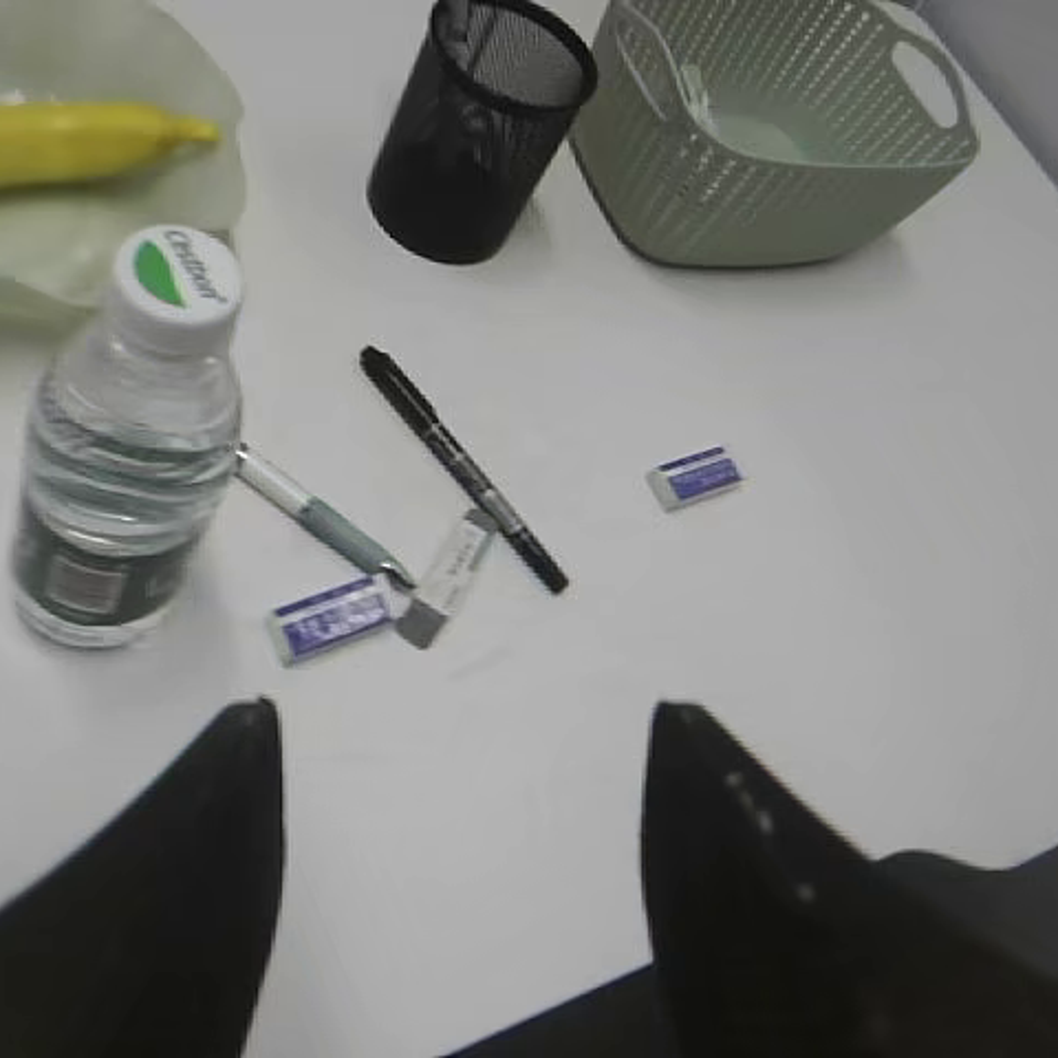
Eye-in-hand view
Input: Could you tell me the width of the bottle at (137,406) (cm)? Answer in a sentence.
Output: The bottle at (137,406) has a width of 5.7 centimetres.
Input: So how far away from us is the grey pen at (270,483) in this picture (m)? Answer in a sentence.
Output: The distance from the camera to the grey pen at (270,483) is 0.431 metres.
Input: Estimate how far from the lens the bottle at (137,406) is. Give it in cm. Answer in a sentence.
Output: The depth of the bottle at (137,406) is 27.8 centimetres.
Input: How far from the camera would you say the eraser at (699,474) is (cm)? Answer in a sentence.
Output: The eraser at (699,474) has a depth from the camera of 51.3 centimetres.
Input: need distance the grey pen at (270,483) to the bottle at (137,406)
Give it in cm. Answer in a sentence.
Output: The distance from the grey pen at (270,483) to the bottle at (137,406) is 15.5 centimetres.
